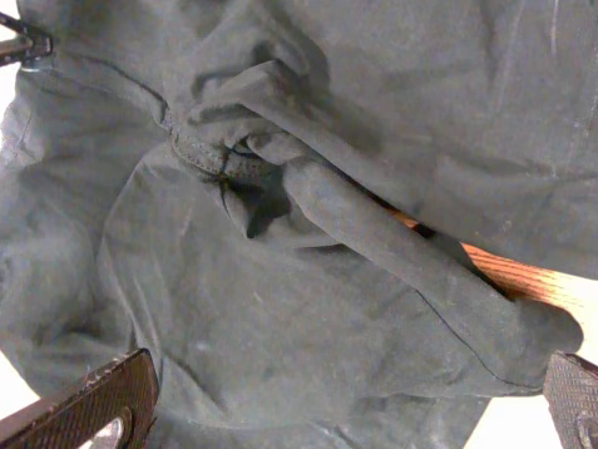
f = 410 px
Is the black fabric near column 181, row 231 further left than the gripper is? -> yes
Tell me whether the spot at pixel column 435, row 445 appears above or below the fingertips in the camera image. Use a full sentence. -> The spot at pixel column 435, row 445 appears below the fingertips in the camera image.
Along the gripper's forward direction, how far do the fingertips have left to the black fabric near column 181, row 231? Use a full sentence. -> The black fabric near column 181, row 231 lies ahead of the gripper tips, along the gripper axis, by 18.5 cm.
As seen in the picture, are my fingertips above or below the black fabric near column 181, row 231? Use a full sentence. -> In the picture, the fingertips are below the black fabric near column 181, row 231.
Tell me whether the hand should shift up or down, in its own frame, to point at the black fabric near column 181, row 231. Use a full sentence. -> To aim directly at the black fabric near column 181, row 231, the end effector must shift, in its own frame, down.
